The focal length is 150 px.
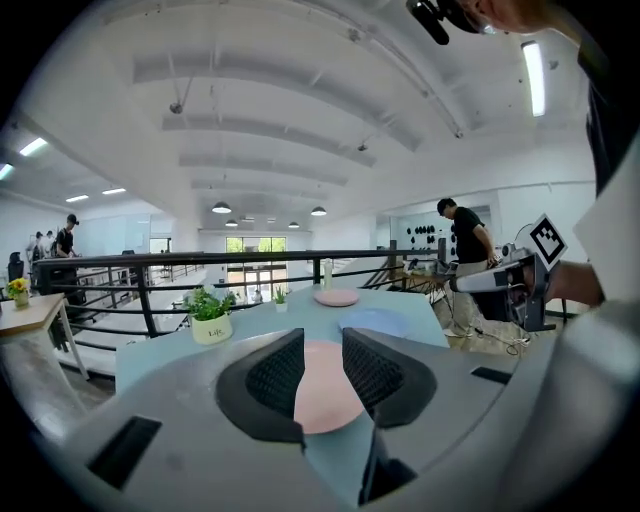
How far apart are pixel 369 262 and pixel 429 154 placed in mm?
3038

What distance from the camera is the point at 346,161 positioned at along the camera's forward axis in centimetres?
420.1

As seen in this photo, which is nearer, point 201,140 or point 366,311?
point 366,311

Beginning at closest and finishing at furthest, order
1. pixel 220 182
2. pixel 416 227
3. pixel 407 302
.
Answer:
pixel 407 302
pixel 220 182
pixel 416 227

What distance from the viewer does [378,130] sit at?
97.12 inches

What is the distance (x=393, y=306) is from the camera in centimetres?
68.9

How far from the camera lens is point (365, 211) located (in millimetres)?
4856

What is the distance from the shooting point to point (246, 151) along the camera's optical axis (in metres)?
3.341

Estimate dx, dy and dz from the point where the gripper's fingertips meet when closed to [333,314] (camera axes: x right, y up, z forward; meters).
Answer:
(0.034, -0.199, 0.512)

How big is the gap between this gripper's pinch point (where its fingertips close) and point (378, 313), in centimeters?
53.7

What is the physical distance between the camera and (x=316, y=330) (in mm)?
486

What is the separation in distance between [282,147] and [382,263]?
4.085 metres

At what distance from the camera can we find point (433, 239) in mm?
4551

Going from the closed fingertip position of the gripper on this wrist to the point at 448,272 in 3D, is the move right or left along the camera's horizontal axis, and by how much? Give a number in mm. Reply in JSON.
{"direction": "right", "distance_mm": 1397}

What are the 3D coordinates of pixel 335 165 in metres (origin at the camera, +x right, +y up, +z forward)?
(0.381, 2.885, 4.419)

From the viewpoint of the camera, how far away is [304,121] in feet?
8.619

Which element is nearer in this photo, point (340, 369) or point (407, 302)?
point (340, 369)

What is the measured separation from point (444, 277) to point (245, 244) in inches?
284.36

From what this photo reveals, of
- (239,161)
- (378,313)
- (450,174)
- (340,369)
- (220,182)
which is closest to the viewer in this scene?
(340,369)

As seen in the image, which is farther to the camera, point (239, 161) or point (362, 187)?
point (362, 187)

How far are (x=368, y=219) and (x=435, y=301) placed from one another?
10.698ft

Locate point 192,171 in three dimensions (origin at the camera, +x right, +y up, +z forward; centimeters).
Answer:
(-399.7, 257.1, 340.4)

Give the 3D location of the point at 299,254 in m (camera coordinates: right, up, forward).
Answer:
(-0.195, 0.008, 1.217)

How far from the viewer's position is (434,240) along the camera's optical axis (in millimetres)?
4525

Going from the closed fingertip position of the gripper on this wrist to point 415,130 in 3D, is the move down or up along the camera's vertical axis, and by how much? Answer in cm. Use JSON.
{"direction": "up", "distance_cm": 282.6}

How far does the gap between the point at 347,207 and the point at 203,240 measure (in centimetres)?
643.8

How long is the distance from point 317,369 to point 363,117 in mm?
3510
